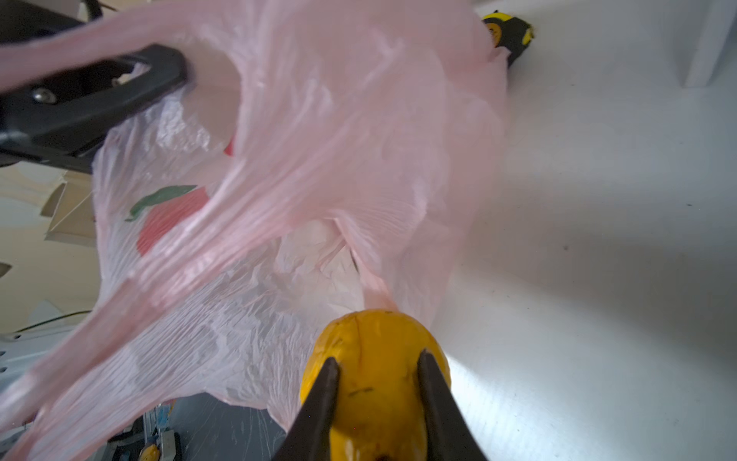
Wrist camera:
which farther the point at (144, 122) or the point at (271, 423): The point at (271, 423)
the point at (638, 161) range from camera: 20.9 cm
deeper object, the point at (472, 425) vs the point at (605, 345): The point at (472, 425)
Euclidean the point at (472, 425)–the point at (638, 161): 25.5 cm
the point at (317, 371) z-depth: 8.7 cm
the point at (539, 362) depth: 21.8 cm
